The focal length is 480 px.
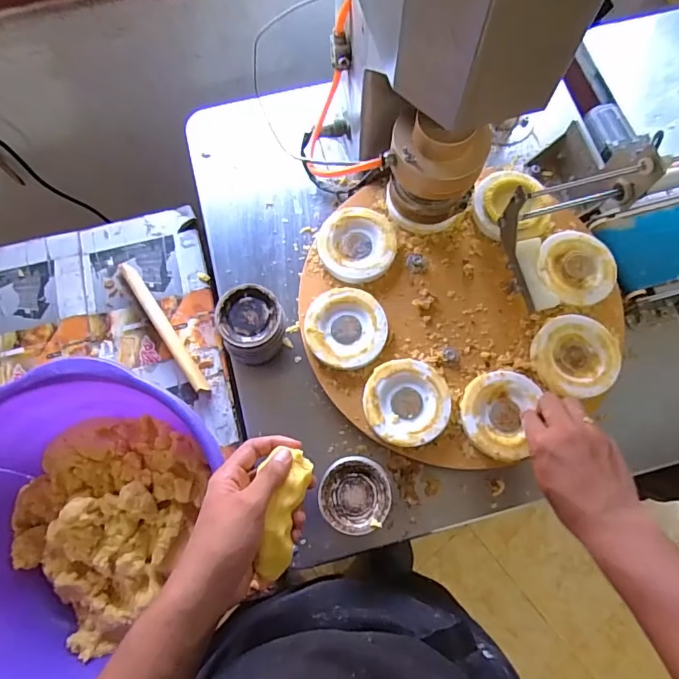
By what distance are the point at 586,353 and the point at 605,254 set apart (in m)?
0.132

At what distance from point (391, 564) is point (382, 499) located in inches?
33.91

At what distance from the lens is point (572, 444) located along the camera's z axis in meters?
0.443

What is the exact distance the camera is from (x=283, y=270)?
0.671 m

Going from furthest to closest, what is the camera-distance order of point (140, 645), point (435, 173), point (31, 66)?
point (31, 66)
point (435, 173)
point (140, 645)

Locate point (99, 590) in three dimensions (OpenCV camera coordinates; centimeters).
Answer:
(-28.4, 29.8, 57.0)

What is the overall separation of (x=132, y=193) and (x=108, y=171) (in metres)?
0.066

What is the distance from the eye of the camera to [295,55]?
0.906 m

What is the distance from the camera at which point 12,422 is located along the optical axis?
22.20 inches

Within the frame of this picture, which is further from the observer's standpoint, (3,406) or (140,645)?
(3,406)

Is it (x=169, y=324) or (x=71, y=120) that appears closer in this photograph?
(x=169, y=324)

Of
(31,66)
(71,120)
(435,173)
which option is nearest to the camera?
(435,173)

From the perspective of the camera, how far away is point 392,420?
0.550 m

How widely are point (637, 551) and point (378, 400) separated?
0.276 meters

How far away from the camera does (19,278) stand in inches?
28.40

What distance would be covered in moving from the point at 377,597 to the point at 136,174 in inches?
38.43

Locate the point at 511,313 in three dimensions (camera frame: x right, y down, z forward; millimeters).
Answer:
(215, -32, 604)

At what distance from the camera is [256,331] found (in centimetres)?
56.0

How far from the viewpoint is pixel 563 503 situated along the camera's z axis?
1.444 feet

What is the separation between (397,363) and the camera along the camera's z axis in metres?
0.566

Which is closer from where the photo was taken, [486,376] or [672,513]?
[486,376]

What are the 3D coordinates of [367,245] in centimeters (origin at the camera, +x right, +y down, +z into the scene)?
(3.7, -12.1, 61.8)

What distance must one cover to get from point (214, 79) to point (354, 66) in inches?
18.93
